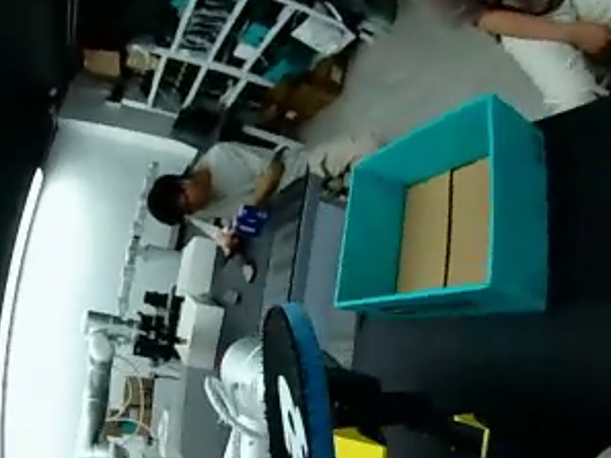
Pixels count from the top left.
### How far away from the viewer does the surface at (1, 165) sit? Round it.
about 4.0 m

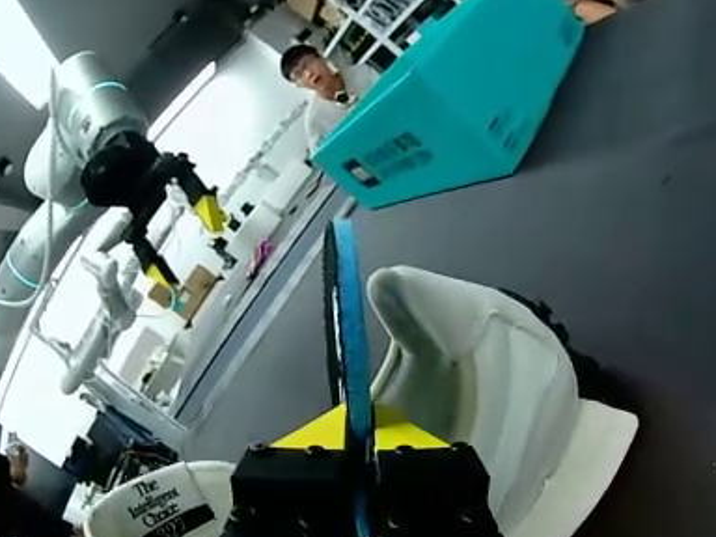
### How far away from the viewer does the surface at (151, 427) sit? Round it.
about 1.8 m

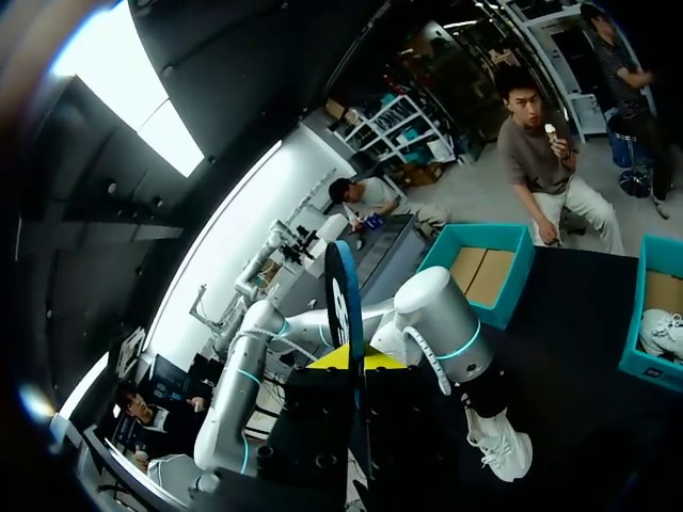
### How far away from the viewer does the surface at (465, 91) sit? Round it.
about 3.0 m

